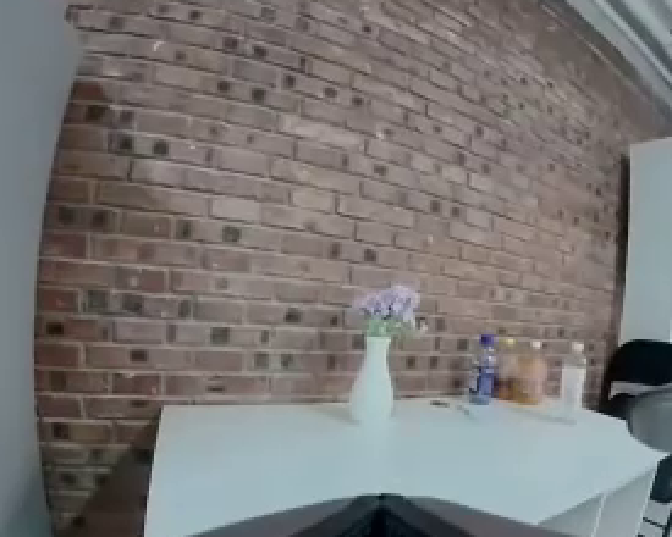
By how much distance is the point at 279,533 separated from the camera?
77mm

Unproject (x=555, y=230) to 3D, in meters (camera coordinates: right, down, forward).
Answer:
(0.848, -0.166, 1.288)

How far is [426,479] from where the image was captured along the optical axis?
21.06 inches

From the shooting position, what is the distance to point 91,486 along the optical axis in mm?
701

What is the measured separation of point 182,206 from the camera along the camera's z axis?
816 millimetres

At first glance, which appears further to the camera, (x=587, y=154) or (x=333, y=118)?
(x=587, y=154)

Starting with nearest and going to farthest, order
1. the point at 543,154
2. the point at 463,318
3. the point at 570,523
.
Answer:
1. the point at 570,523
2. the point at 463,318
3. the point at 543,154

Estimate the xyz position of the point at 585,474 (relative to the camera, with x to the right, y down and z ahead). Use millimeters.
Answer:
(465, 383, 531)

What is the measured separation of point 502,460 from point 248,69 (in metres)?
1.058

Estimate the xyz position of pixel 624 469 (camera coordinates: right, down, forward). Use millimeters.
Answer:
(576, 397, 538)

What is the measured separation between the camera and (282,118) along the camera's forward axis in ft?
2.965

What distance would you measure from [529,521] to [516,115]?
129.4 centimetres

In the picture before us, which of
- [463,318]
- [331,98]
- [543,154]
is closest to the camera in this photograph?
[331,98]

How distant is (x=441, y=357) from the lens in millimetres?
1069

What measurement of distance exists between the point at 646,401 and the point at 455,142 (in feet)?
3.630

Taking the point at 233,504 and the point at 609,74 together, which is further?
the point at 609,74

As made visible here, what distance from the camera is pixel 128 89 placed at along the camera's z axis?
2.532ft

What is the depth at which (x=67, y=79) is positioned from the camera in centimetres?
64.8

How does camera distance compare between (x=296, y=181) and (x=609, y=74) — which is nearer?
(x=296, y=181)

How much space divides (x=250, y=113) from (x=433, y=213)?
572 mm

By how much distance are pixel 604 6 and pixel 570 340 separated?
62.58 inches

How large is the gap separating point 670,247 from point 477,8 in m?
1.251

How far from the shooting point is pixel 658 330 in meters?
1.199
